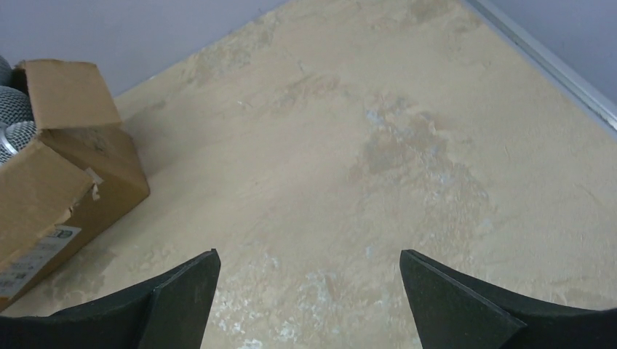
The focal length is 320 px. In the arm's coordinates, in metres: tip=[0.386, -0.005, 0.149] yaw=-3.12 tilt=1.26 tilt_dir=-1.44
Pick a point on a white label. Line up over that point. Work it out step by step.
White label: at (24, 268)
Spot straight below the gripper: (365, 297)
Error right in the picture: about -0.354 m
Error up in the picture: about 0.043 m
Picture right, in the arm's axes = (cos(yaw), sin(yaw)) = (cos(-3.12), sin(-3.12)) = (-1.000, -0.022)
Picture up, in the arm's axes = (-sin(yaw), cos(yaw)) = (0.022, -1.000)
Move = error right * picture right + error up * picture up = -0.354 * (-1.000, -0.022) + 0.043 * (0.022, -1.000) = (0.355, -0.035) m
New position = tip + move = (0.386, -0.005) + (0.355, -0.035) = (0.741, -0.040) m
Distance to move = sqrt(0.355^2 + (-0.035)^2) = 0.357 m
Already lined up (within 0.02 m)? 0.357 >= 0.02, so no
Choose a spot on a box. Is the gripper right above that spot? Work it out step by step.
Box: at (73, 185)
Spot straight below the gripper: (365, 297)
Error right in the picture: about -0.238 m
Error up in the picture: about 0.096 m
Picture right, in the arm's axes = (cos(yaw), sin(yaw)) = (cos(-3.12), sin(-3.12)) = (-1.000, -0.022)
Picture up, in the arm's axes = (-sin(yaw), cos(yaw)) = (0.022, -1.000)
Move = error right * picture right + error up * picture up = -0.238 * (-1.000, -0.022) + 0.096 * (0.022, -1.000) = (0.240, -0.091) m
New position = tip + move = (0.386, -0.005) + (0.240, -0.091) = (0.626, -0.096) m
Distance to move = sqrt(0.240^2 + (-0.091)^2) = 0.257 m
Lined up (within 0.02 m)? 0.257 >= 0.02, so no
